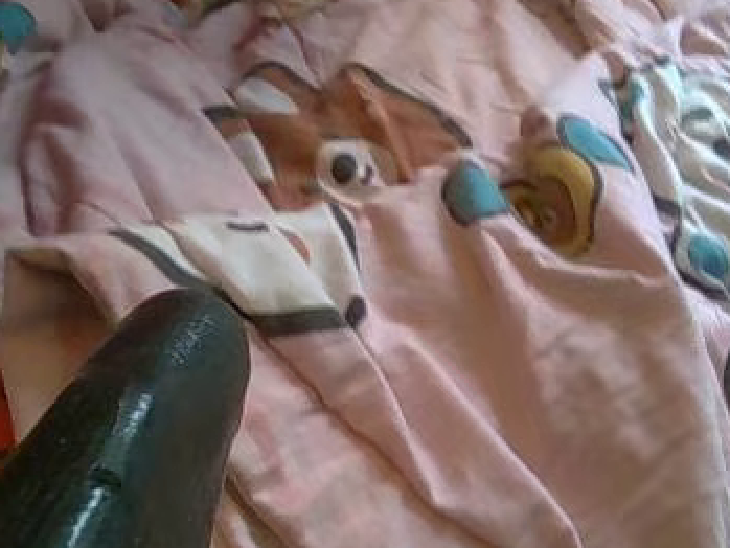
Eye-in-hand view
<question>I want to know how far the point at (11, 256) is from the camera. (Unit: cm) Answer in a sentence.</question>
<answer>The camera is 29.8 centimeters from the point at (11, 256).</answer>
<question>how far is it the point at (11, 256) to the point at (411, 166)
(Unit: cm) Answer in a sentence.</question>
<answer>I get 27.9 centimeters.</answer>
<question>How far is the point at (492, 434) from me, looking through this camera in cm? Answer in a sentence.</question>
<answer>The depth is 33.5 centimeters.</answer>
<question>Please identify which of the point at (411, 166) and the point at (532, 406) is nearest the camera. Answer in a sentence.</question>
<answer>It looks like the point at (532, 406) is nearer.</answer>
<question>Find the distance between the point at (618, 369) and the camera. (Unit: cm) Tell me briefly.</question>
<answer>35.3 centimeters from the camera.</answer>
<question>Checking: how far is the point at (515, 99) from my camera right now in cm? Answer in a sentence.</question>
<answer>It's about 59.8 centimeters away.</answer>
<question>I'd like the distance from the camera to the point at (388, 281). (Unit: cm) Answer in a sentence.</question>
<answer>It's roughly 40.0 centimeters from the lens.</answer>
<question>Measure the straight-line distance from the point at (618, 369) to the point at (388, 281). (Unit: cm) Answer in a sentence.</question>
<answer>I get 11.4 centimeters.</answer>
